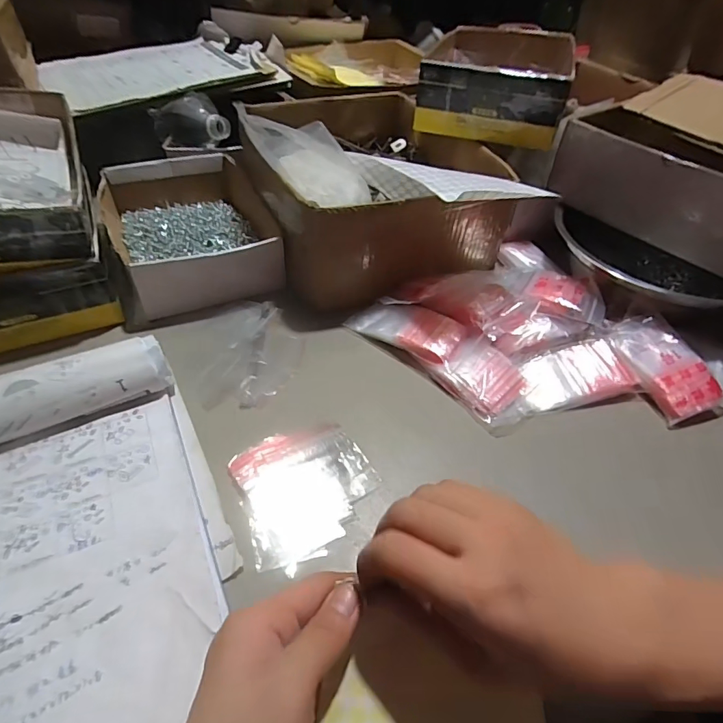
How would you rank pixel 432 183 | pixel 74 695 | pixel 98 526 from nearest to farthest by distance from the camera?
pixel 74 695, pixel 98 526, pixel 432 183

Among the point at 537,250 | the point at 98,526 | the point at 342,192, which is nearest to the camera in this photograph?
the point at 98,526

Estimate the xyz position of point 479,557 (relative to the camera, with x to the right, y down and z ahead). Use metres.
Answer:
(0.053, 0.088, 0.201)

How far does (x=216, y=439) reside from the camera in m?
0.37

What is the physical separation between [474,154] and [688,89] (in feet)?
0.86

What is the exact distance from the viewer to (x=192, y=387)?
0.40m

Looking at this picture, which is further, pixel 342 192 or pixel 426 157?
pixel 426 157

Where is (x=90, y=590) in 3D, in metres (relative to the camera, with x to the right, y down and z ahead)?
(-0.173, 0.146, 0.285)

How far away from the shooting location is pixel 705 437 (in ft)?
1.33

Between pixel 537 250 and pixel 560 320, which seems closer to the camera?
pixel 560 320

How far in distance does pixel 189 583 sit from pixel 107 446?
5.26 inches

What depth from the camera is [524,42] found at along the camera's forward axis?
2.290 feet

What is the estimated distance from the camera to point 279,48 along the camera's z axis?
76.4 centimetres

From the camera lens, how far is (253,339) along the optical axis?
45.5cm

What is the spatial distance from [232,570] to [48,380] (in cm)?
20.7

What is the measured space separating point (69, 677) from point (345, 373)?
0.29 m

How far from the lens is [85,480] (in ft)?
1.09

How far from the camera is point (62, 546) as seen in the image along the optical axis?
0.30 metres

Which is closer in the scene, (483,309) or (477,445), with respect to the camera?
(477,445)

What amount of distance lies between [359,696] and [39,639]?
193 mm

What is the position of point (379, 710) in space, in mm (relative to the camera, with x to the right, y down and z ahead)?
(10, 184, 236)

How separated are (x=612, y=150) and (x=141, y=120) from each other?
0.61m

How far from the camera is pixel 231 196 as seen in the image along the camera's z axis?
65.0 centimetres
